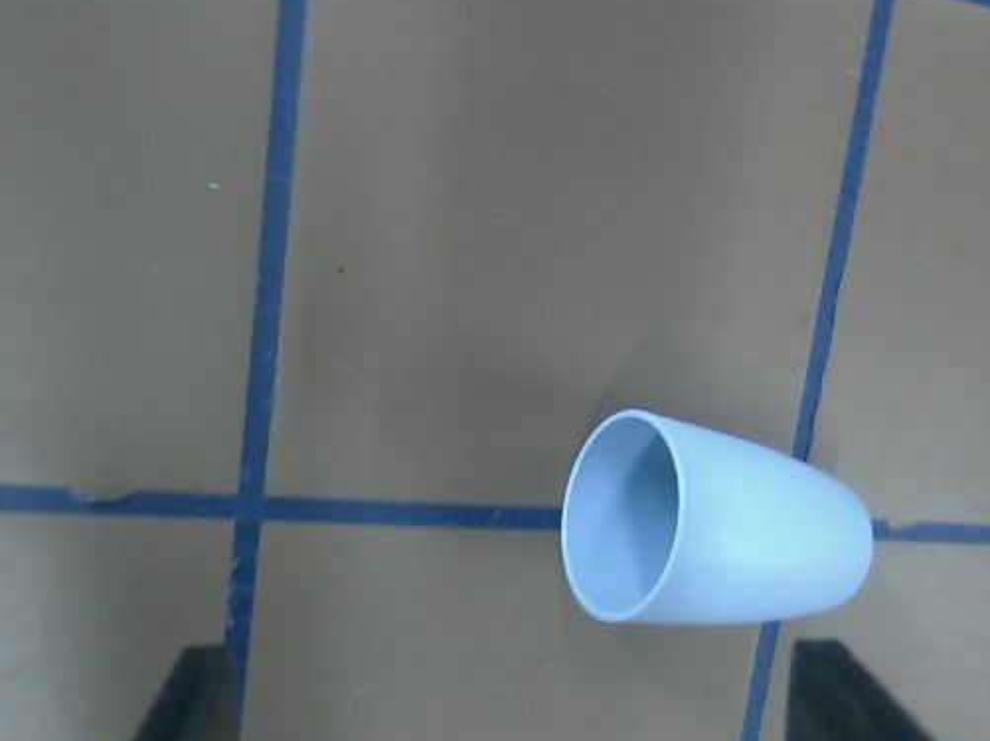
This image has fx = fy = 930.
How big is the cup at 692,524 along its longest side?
12.0 cm
